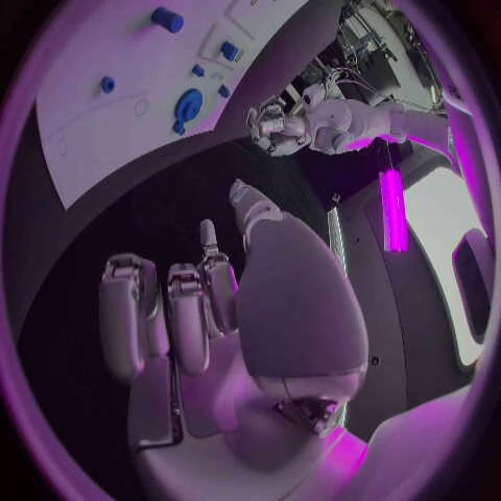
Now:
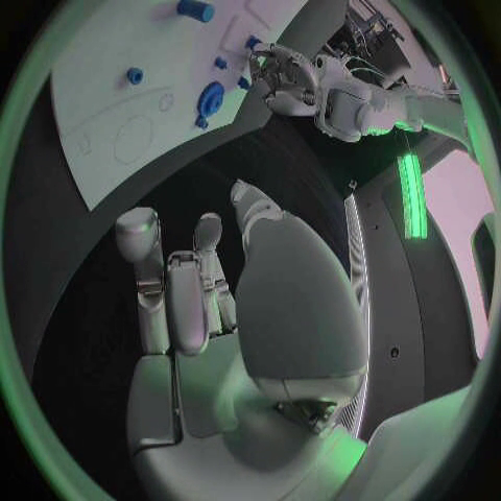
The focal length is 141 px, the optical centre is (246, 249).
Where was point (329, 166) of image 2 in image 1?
[313, 179]
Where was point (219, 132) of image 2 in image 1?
[199, 137]
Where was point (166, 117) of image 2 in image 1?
[142, 121]
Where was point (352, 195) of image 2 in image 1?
[335, 208]
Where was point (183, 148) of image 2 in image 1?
[160, 152]
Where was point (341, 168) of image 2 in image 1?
[325, 181]
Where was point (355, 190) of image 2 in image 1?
[338, 203]
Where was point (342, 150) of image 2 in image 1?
[326, 163]
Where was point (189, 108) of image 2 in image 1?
[166, 113]
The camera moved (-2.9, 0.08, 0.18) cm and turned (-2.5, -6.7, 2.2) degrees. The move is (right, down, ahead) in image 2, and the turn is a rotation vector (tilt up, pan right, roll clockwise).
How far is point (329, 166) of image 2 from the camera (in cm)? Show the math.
Same point in image 1: (313, 179)
Lens distortion: too large to triangulate
Estimated depth ≈ 220.3 cm
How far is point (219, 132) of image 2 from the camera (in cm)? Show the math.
Same point in image 1: (199, 137)
Lens distortion: too large to triangulate
Estimated depth ≈ 36.2 cm
